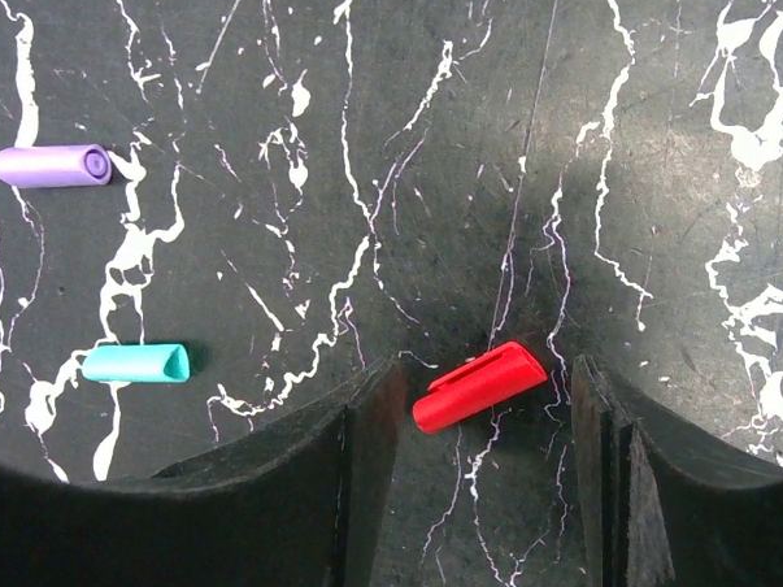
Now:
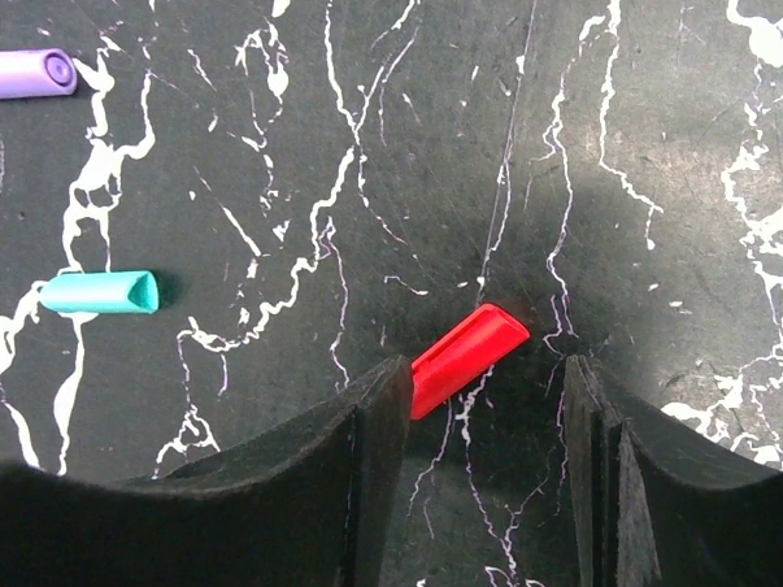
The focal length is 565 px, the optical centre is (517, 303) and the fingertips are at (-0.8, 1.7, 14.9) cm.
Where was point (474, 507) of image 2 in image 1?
[482, 555]
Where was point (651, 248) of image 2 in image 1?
[641, 330]
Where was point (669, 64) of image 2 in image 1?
[658, 166]
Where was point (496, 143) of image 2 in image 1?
[500, 234]
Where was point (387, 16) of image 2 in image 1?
[399, 118]
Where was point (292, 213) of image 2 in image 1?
[313, 293]
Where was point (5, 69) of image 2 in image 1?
[48, 165]
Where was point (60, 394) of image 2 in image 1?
[98, 451]
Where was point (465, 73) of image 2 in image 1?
[471, 170]
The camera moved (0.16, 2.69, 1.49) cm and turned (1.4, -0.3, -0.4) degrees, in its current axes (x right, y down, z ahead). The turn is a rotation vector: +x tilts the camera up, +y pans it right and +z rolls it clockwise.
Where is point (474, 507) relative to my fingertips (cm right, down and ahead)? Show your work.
In image 1: (482, 555)
Lens distortion: small
With the camera's turn undone = (482, 555) rotated by (-1.4, 0.3, 0.4) degrees = (483, 571)
Parallax in y = 571 - 507 = 64 px
Pixels from centre = 571 - 303 = 268 px
Depth = (focal length * move down - pixels from centre * move ahead) / parallax = (565 * 2.69 - 268 * 1.49) / 64 = (1519.85 - 399.32) / 64 = 1120.53 / 64 = 17.5 cm
Right of the camera = (x - centre x) * depth / focal length = (474 - 517) * 17.5 / 565 = -1.3 cm
Down from the camera = (y - centre y) * depth / focal length = (507 - 303) * 17.5 / 565 = 6.3 cm
Offset = (right, down, depth) - fingertips = (-1.3, 6.3, 17.5) - (-0.8, 1.7, 14.9) = (-0.5, 4.6, 2.6) cm
If I closed now, would that point be between the fingertips? no
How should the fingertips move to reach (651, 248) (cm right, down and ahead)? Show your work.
In image 1: (641, 330)
Lens distortion: small
With the camera's turn undone = (641, 330) rotated by (-1.4, 0.3, 0.4) degrees = (644, 345)
Parallax in y = 345 - 248 = 97 px
Pixels from centre = 345 - 303 = 42 px
Depth = (focal length * move down - pixels from centre * move ahead) / parallax = (565 * 2.69 - 42 * 1.49) / 97 = (1519.85 - 62.58) / 97 = 1457.27 / 97 = 15.0 cm
Right of the camera = (x - centre x) * depth / focal length = (651 - 517) * 15.0 / 565 = 3.6 cm
Down from the camera = (y - centre y) * depth / focal length = (248 - 303) * 15.0 / 565 = -1.5 cm
Offset = (right, down, depth) - fingertips = (3.6, -1.5, 15.0) - (-0.8, 1.7, 14.9) = (4.4, -3.2, 0.1) cm
If I closed now, would that point be between the fingertips? no
